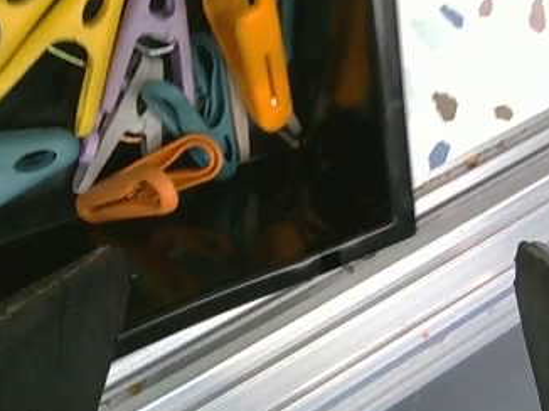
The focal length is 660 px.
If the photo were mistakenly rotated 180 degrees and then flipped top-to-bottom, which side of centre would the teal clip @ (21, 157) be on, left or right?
Right.
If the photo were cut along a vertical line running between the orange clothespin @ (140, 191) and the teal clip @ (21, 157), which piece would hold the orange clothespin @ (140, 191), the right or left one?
Right.
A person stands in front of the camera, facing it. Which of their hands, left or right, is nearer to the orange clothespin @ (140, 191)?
Right.
